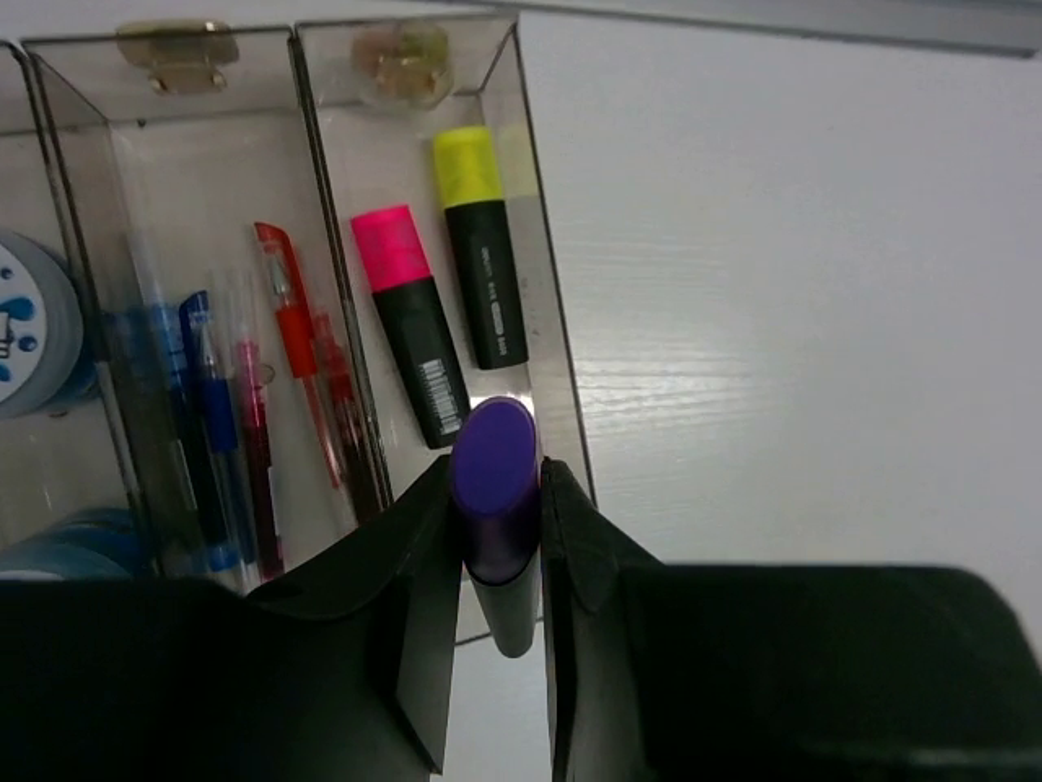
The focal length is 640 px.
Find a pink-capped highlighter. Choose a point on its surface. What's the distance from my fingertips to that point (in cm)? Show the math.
Where the fingertips would meet: at (498, 471), depth: about 14.9 cm
Pink-capped highlighter: at (388, 245), depth: about 26.6 cm
Ahead = object depth - fingertip depth = 26.6 - 14.9 = 11.7 cm
Right of the fingertips: about -5.1 cm
Down from the fingertips: about -8.0 cm
Straight-line distance = sqrt(ahead^2 + right^2 + down^2) = sqrt(11.7^2 + (-5.1)^2 + (-8.0)^2) = 15.1 cm
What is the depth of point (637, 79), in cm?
31.0
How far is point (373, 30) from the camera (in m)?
0.218
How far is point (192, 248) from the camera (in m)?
0.261
